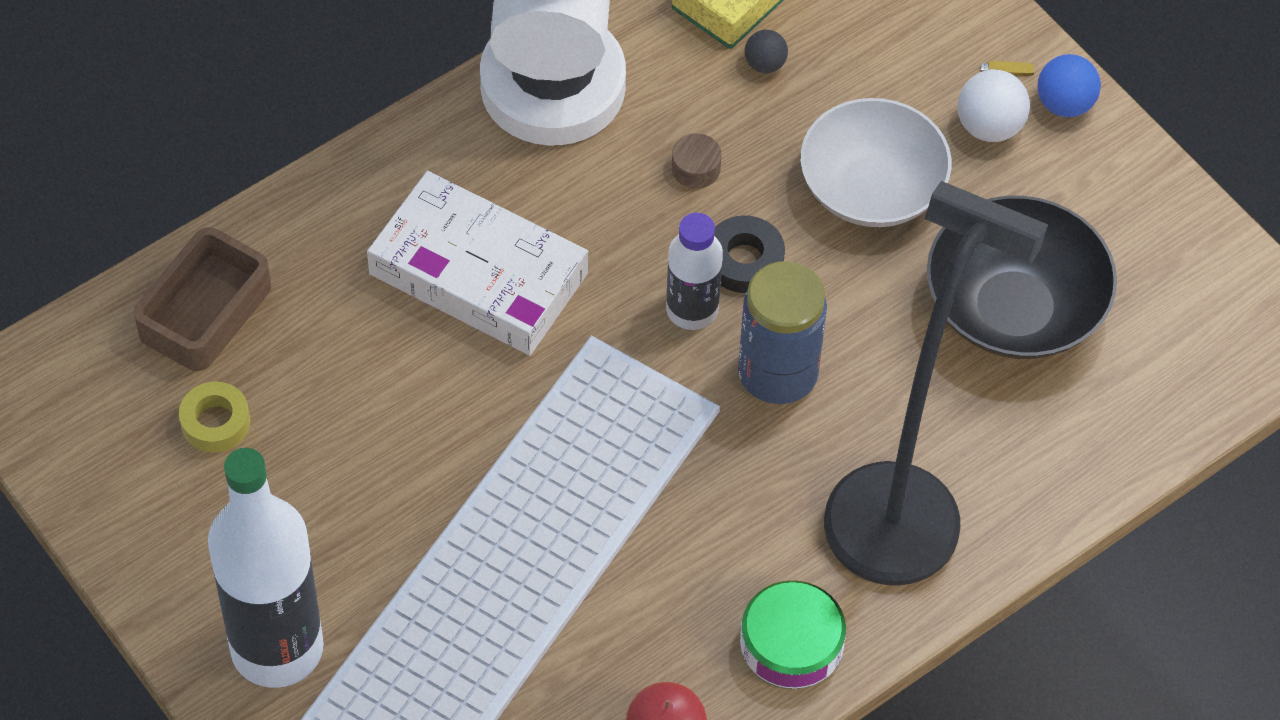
### What's the depth to the tray at [202, 299] in cm? Return JSON.
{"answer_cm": 279}

### If you measured from the camera, would the surface at [639, 713] or the surface at [756, 21] be closer? Return JSON.
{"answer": "surface at [639, 713]"}

### Range to the bottle at [694, 273] in cm? Return JSON.
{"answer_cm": 271}

### Of the two, the surface at [146, 713] and the surface at [842, 522], which one is farther back? Return JSON.
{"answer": "surface at [146, 713]"}

